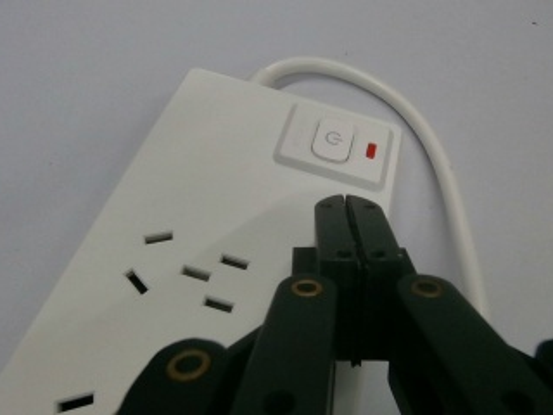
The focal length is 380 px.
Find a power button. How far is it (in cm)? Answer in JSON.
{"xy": [334, 132], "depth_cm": 13.3}
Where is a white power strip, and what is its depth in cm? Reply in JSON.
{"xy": [253, 151], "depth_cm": 12.7}
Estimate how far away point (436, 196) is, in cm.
15.8
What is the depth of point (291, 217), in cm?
11.7
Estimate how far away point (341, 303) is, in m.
0.08
